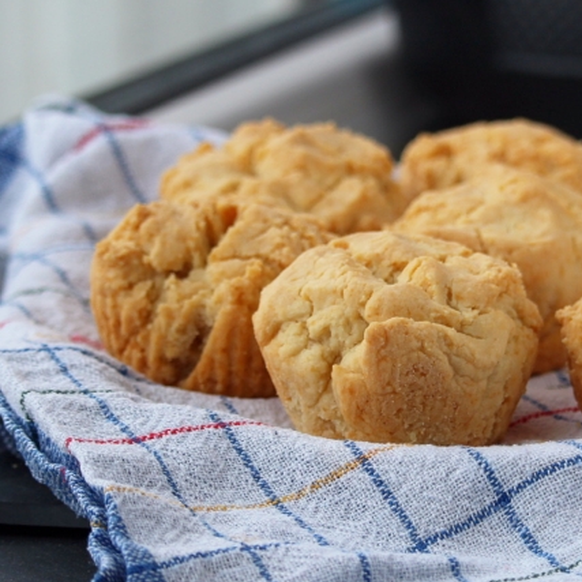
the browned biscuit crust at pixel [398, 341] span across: 7 cm
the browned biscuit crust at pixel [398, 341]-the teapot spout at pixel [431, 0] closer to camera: the browned biscuit crust
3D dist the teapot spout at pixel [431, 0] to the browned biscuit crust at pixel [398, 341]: 25 cm
